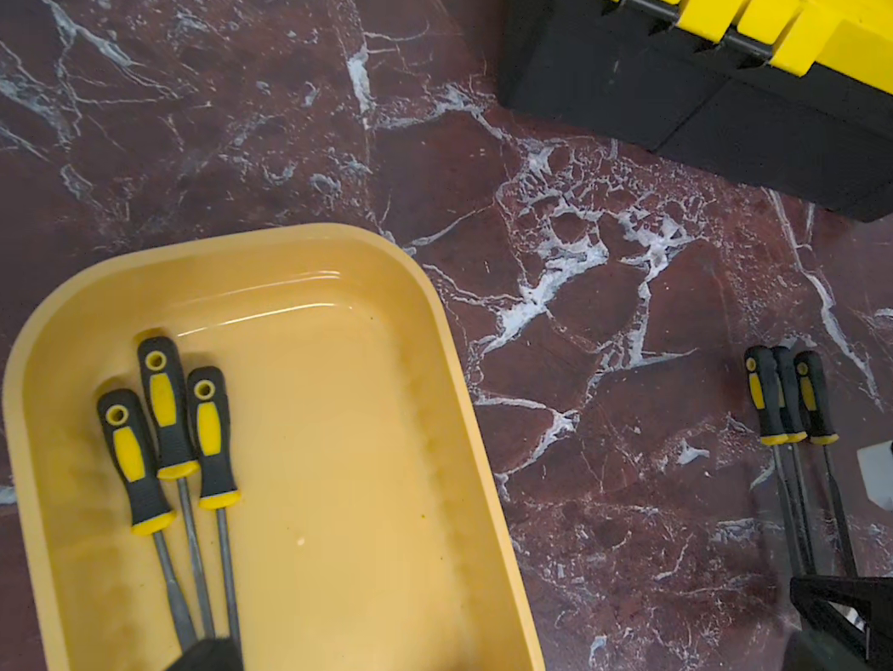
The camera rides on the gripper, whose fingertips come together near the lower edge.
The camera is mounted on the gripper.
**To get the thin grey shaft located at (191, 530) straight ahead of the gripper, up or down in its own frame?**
down

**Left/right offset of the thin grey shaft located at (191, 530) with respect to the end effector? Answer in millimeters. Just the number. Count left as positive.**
+145

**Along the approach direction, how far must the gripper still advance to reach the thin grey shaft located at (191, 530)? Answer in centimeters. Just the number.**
13.2

